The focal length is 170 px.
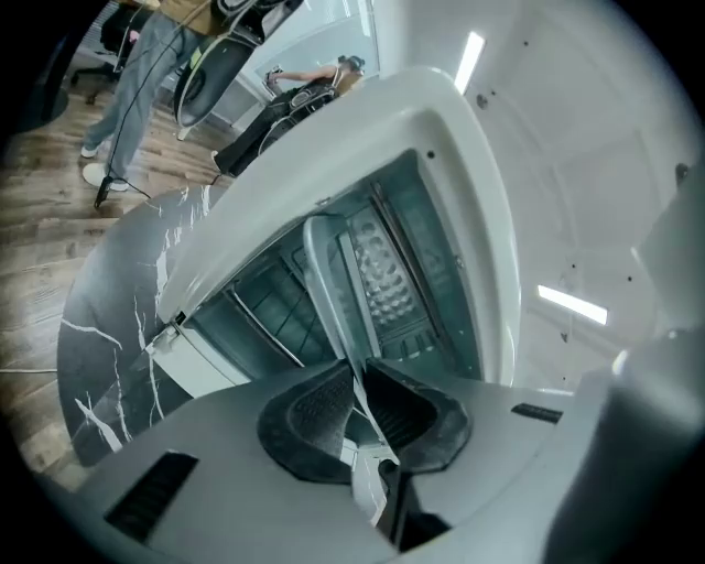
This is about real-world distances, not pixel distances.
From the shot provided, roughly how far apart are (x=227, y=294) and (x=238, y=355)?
0.067 metres

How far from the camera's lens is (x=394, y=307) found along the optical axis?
1.192 feet

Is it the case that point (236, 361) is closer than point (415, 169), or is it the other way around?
point (415, 169)

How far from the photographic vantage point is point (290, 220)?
0.229 feet

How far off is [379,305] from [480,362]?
26.4cm

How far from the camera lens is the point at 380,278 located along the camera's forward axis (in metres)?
0.335

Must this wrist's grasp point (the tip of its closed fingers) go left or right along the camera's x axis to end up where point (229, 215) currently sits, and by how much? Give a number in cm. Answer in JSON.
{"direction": "left", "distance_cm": 6.1}

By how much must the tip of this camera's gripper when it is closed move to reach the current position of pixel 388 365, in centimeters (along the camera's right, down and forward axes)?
(1.0, -0.4, -2.1)

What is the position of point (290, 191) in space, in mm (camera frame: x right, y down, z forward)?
(-25, -33, 56)

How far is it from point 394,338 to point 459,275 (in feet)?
1.115

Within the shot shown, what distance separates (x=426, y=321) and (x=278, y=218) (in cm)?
38.2

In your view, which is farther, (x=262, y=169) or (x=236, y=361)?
(x=236, y=361)

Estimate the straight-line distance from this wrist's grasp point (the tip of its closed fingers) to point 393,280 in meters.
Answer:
0.240

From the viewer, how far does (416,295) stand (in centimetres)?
34.5

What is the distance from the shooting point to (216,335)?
13.1cm

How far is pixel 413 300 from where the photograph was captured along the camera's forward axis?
35.1cm

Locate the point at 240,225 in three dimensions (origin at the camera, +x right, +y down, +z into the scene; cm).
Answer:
(-4.9, -2.3, 6.1)

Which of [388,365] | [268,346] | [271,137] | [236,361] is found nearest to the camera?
[388,365]

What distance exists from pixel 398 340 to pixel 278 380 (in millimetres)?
348

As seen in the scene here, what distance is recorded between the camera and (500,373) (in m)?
0.096

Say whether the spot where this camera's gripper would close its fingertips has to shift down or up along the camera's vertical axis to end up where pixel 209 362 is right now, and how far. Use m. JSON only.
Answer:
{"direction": "down", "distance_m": 0.024}

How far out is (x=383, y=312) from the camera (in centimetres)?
37.1

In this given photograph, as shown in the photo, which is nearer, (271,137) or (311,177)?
(311,177)

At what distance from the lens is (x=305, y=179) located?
54 millimetres

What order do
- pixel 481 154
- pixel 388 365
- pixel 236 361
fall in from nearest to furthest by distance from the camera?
pixel 481 154, pixel 388 365, pixel 236 361

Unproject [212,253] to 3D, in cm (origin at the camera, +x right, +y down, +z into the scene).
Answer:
(-7.1, -1.3, 6.7)

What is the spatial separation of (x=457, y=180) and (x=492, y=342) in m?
0.096
